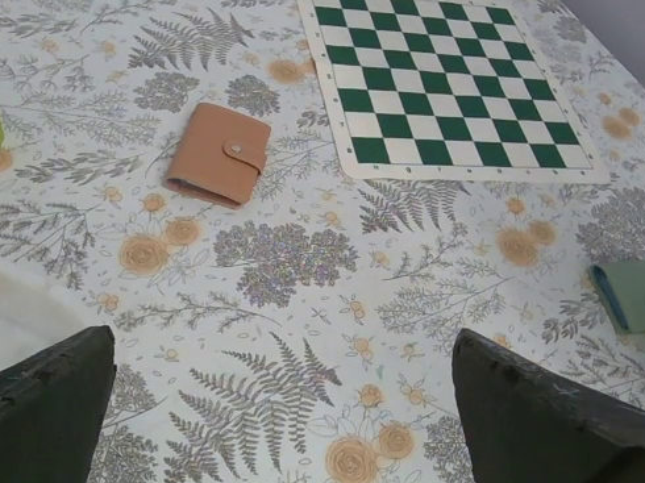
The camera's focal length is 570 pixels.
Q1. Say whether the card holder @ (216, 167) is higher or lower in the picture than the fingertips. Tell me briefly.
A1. In the picture, the card holder @ (216, 167) appears higher than the fingertips.

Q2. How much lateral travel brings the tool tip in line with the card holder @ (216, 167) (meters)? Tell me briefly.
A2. My estimate is 0.063 m left.

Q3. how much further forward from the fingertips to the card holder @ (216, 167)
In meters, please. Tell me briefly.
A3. Close to 0.324 m.

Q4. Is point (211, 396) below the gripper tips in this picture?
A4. Yes.

